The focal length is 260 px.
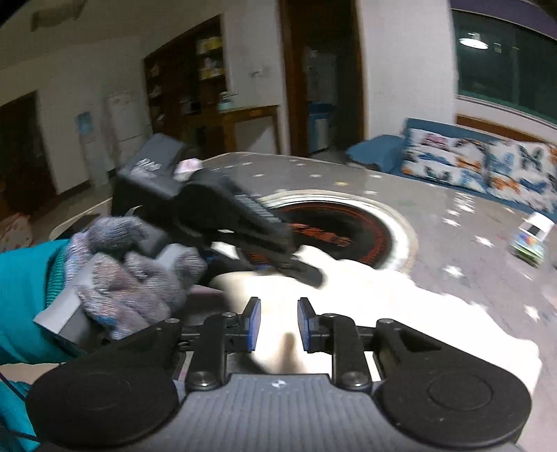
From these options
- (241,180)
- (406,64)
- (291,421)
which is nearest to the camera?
(291,421)

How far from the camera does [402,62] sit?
1.540 meters

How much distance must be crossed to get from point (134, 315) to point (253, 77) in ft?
9.717

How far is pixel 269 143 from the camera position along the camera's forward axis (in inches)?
107.22

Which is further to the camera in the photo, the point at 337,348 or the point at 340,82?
the point at 340,82

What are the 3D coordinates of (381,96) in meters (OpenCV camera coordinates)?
(0.866, -1.211, 1.812)

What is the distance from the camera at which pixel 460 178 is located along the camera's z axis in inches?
53.19

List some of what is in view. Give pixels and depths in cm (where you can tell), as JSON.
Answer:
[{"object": "garment", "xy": [383, 306]}, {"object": "wooden side table", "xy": [244, 118], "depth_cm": 218.3}, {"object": "blue sofa", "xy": [377, 151], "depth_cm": 139.2}]

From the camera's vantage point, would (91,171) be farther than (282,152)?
Yes

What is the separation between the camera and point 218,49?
2554mm

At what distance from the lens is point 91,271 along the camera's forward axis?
0.124m

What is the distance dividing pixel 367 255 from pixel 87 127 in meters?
4.542

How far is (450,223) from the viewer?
371 millimetres

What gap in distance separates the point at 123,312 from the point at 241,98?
3.068m

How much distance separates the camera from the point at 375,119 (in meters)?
1.944

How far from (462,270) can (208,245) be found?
30.1 cm

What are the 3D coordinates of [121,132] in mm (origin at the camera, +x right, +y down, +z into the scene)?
(-2485, -1714, 3299)

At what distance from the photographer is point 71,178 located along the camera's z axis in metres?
3.101
